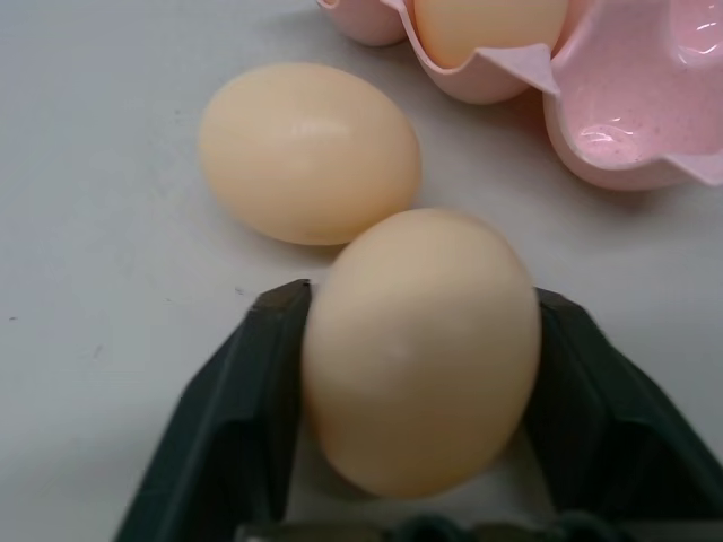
**Question:** How wide does the free egg at (307, 151) measure in cm?
**Answer:** 4.7 centimetres.

**Question:** Camera-to-free egg at (307, 151) range in cm?
**Answer:** 8.4 centimetres.

